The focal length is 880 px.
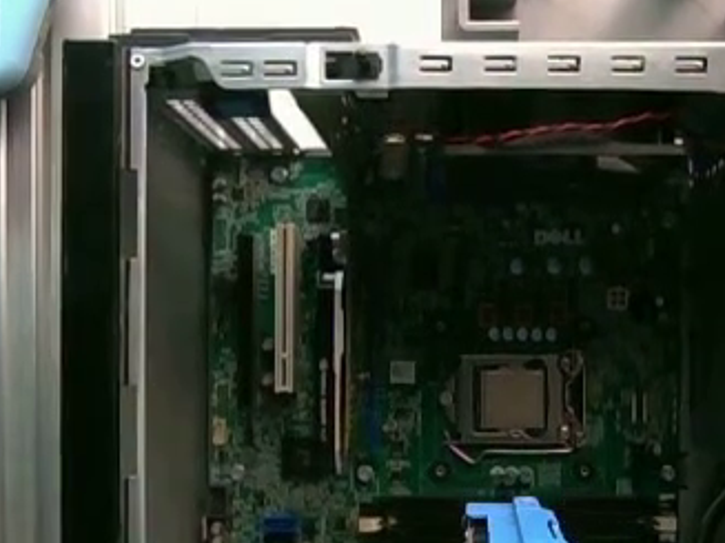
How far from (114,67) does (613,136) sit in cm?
17.4

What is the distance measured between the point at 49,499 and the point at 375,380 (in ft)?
0.62

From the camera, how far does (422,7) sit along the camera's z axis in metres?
0.49

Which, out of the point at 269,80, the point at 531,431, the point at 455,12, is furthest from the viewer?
the point at 455,12

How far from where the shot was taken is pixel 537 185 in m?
0.45

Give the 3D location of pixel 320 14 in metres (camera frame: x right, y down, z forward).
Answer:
(-0.021, -0.137, 0.495)

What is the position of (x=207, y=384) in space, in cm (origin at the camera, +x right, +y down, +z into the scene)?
(-7.9, 5.9, 46.1)

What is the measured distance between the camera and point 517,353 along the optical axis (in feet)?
1.46

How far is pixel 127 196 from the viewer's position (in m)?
0.32

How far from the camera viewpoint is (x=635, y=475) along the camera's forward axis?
432 millimetres

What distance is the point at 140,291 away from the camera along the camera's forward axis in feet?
1.03

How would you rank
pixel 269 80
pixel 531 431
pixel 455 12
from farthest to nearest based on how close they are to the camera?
pixel 455 12 > pixel 531 431 > pixel 269 80

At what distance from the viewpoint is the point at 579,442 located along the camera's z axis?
1.426ft

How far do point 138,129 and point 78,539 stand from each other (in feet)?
0.47

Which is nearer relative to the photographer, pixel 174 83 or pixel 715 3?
pixel 174 83

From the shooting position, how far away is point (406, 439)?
17.60 inches

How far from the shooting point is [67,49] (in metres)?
0.32

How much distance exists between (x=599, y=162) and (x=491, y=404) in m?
0.14

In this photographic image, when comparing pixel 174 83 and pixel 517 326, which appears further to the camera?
pixel 517 326

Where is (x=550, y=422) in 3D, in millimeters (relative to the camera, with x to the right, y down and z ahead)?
(96, 77, 435)

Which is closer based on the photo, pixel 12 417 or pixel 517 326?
pixel 517 326

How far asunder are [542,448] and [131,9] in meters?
0.32

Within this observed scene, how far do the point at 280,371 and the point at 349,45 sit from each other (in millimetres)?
184
